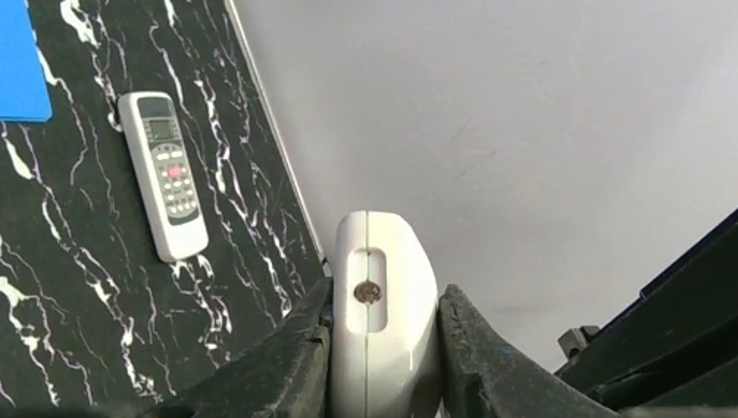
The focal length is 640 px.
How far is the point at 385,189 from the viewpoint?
2.646 feet

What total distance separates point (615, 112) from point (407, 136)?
24.0cm

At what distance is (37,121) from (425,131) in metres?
0.448

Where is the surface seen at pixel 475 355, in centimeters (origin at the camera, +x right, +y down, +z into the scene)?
(1.6, 2.2, 9.4)

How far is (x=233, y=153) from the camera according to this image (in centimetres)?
64.2

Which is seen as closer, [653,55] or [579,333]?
[579,333]

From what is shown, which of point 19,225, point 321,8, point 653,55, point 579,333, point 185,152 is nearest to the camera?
point 579,333

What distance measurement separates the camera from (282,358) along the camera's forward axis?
0.311 feet

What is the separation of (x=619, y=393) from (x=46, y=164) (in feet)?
1.237

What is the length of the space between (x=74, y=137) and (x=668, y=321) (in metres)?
0.400

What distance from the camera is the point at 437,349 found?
11.6 cm

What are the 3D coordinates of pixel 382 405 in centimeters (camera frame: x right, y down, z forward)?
(0.2, 3.3, 10.8)

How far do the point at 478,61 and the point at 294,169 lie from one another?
0.260 metres

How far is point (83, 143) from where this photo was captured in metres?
0.451

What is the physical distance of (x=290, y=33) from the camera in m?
0.759

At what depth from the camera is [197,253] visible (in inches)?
21.87

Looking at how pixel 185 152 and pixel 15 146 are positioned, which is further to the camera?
pixel 185 152

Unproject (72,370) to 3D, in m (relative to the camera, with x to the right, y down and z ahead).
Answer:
(-0.185, 0.101, 0.405)

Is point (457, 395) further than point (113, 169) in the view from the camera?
No

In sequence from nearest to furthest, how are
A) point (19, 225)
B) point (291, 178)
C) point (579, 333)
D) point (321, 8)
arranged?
1. point (579, 333)
2. point (19, 225)
3. point (321, 8)
4. point (291, 178)

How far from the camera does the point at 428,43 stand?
0.722 meters

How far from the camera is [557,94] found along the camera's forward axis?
704 millimetres

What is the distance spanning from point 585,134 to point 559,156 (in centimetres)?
3.9
